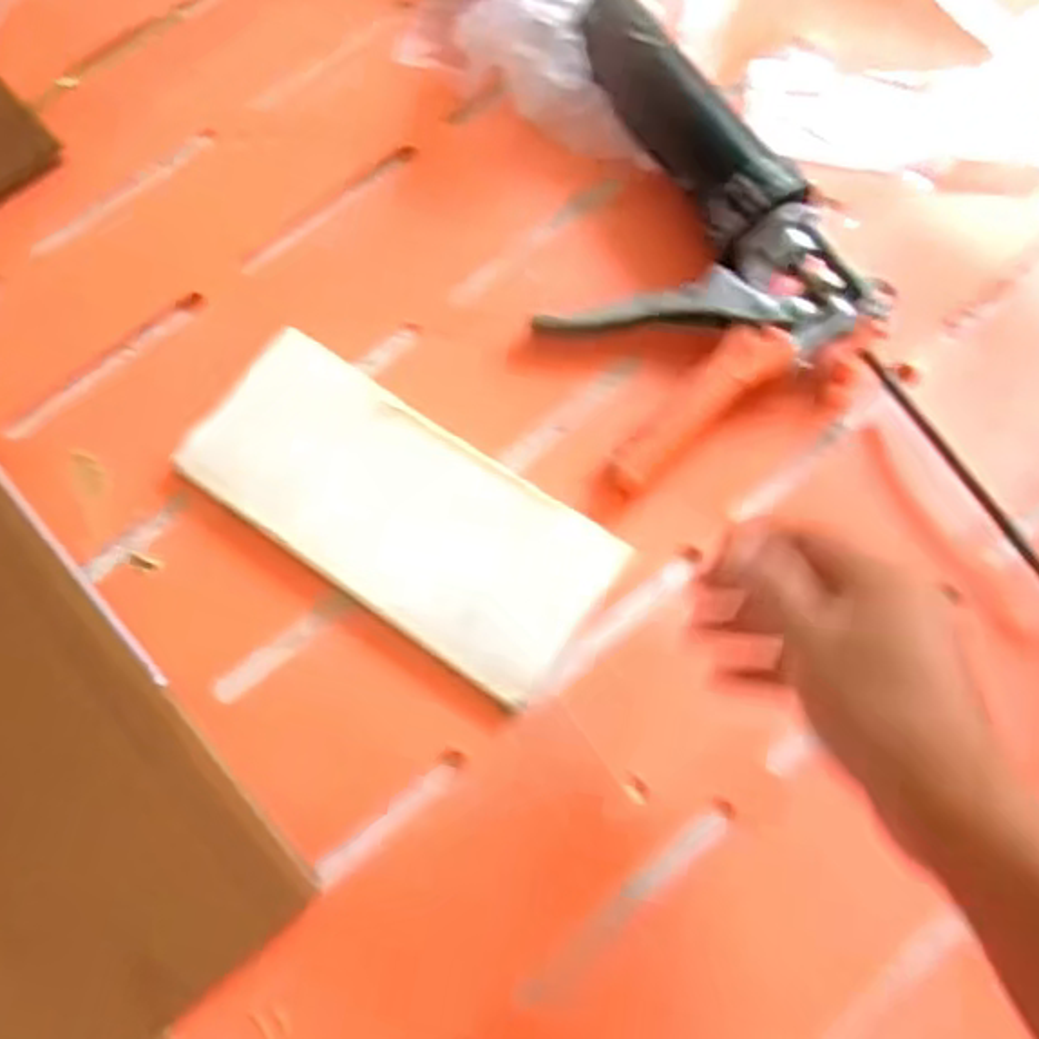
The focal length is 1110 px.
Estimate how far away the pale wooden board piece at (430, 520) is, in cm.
58.4
